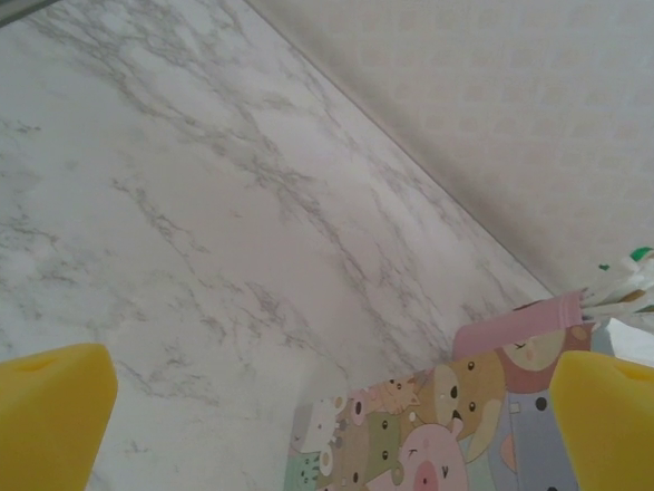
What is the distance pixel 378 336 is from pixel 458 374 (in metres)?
0.220

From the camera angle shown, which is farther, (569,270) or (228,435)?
(569,270)

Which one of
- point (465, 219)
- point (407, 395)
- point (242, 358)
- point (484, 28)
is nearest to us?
point (407, 395)

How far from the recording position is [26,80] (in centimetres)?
34.1

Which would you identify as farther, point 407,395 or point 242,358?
point 242,358

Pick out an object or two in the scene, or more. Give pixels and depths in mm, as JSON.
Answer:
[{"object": "bag", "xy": [420, 449], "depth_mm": 247}]

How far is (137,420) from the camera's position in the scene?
0.299 m

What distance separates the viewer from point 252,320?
0.381 metres

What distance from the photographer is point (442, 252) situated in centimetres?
59.2

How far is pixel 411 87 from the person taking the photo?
0.587 m

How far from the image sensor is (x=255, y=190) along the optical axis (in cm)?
43.8

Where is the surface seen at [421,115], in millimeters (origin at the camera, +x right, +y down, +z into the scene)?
(135, -185, 614)

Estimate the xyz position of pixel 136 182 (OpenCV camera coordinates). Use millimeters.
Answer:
(-161, -53, 365)

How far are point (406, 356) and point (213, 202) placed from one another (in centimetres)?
26.1

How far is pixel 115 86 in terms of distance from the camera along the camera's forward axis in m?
0.388

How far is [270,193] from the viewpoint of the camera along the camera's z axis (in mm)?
450

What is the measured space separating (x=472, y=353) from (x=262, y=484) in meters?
0.283

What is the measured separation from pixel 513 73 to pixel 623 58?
0.115 metres
